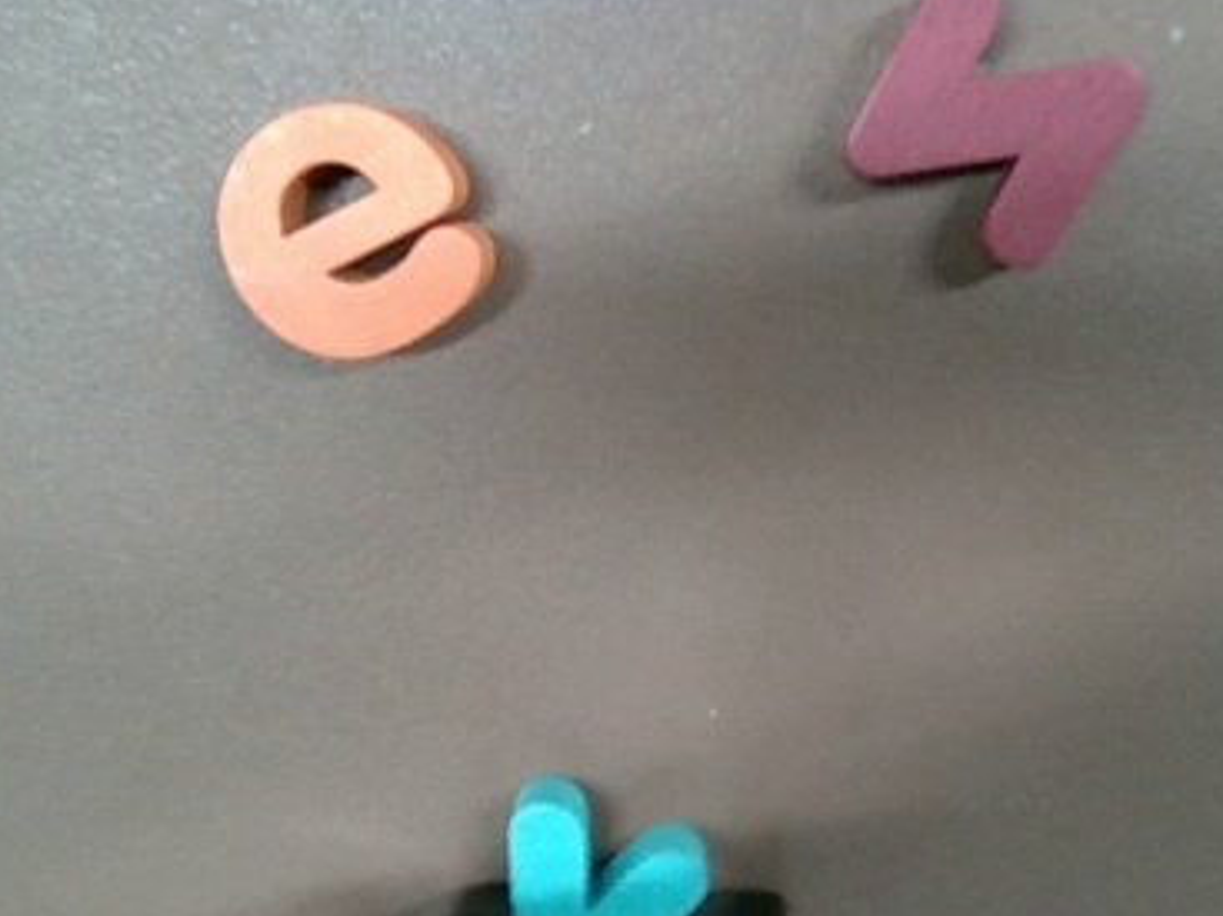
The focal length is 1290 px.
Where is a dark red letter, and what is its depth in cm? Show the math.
Pixel: (994, 124)
Opposite edges: (892, 59), (1098, 183)
Size in pixels = √((1098 − 892)² + (183 − 59)²) = 240 px
Actual size ≈ 2.4 cm
Depth = focal length × actual size / size in pixels = 1290 × 2.4 / 240 = 12.9 cm
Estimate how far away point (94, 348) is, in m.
0.142
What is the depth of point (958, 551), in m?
0.147
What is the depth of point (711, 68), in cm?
13.5
